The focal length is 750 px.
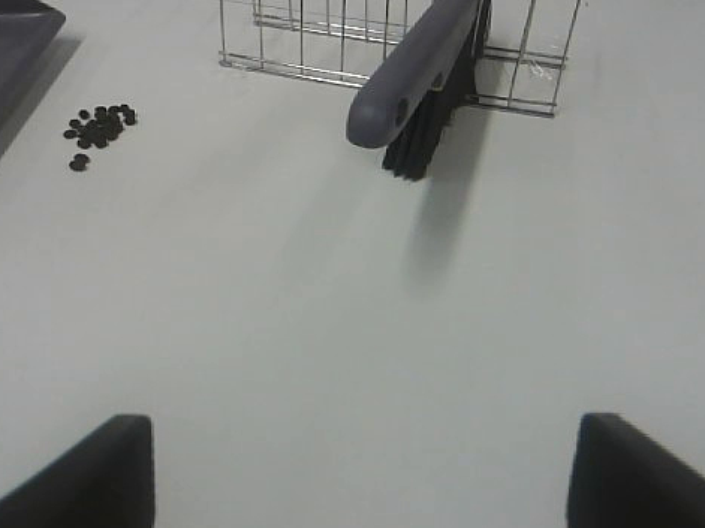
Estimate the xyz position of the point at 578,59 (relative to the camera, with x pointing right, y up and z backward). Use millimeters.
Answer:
(211, 192, -702)

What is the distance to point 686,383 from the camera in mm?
449

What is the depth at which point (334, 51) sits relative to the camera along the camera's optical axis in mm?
707

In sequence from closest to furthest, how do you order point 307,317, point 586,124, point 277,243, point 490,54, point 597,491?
point 597,491
point 307,317
point 277,243
point 586,124
point 490,54

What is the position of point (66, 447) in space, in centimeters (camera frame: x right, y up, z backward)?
(-15.7, -10.1, -41.6)

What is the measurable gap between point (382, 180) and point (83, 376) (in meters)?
0.260

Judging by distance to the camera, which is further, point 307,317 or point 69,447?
point 307,317

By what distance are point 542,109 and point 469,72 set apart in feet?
0.235

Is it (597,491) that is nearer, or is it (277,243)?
(597,491)

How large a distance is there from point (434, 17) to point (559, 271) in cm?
19.5

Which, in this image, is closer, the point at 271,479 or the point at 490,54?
the point at 271,479

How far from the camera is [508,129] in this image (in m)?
0.625

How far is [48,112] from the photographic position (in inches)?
24.71

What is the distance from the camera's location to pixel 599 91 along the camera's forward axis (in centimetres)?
66.4

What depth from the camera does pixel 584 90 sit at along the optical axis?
665mm

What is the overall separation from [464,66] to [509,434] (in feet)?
1.048

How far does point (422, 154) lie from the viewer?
0.574 m

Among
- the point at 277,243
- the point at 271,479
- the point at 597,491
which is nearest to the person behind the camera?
the point at 597,491

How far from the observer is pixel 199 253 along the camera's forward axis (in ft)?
1.703

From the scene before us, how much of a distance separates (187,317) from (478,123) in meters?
0.301

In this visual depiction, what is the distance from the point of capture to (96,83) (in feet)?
2.160

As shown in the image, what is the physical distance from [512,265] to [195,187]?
24.2 cm

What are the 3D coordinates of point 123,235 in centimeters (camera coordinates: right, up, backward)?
(-16.1, 2.0, -53.1)
